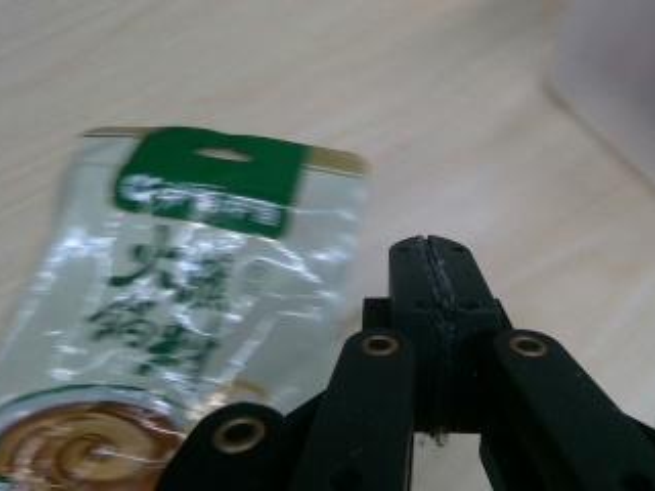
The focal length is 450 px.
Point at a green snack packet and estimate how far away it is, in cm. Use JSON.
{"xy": [183, 297], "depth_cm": 16.9}
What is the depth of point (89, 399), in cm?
14.6
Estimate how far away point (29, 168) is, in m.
0.199
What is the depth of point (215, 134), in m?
0.206
